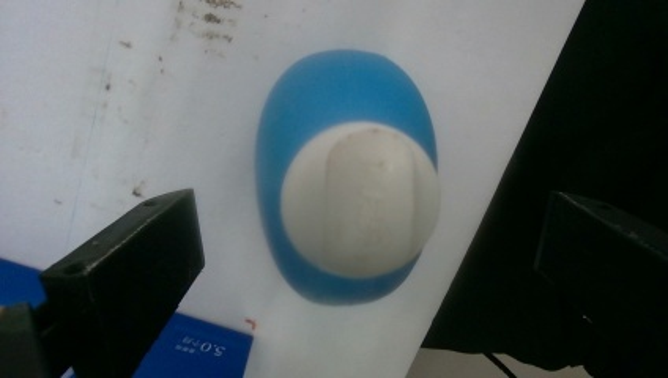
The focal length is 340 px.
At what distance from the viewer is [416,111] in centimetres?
24.7

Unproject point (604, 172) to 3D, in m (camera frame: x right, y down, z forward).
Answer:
(0.278, -0.017, 0.349)

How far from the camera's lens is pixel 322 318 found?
0.919 ft

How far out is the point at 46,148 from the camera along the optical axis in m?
0.24

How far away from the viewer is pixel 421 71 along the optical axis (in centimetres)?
24.2

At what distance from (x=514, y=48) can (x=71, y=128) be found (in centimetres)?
31.8

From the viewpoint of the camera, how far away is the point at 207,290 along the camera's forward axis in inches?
10.57

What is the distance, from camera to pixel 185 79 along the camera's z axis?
0.769 feet

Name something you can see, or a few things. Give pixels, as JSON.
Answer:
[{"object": "cap", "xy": [358, 202]}]

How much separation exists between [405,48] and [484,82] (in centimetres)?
6.3

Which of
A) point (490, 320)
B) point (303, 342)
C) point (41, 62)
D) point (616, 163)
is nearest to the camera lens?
point (41, 62)

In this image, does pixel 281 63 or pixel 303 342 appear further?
pixel 303 342

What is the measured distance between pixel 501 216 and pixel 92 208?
0.39 metres

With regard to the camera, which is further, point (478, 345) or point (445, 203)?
point (478, 345)

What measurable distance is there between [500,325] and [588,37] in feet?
1.08

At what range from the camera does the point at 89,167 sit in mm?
244

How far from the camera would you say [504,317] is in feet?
1.32

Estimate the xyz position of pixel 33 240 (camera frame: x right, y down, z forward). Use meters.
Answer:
(-0.224, 0.038, 0.253)
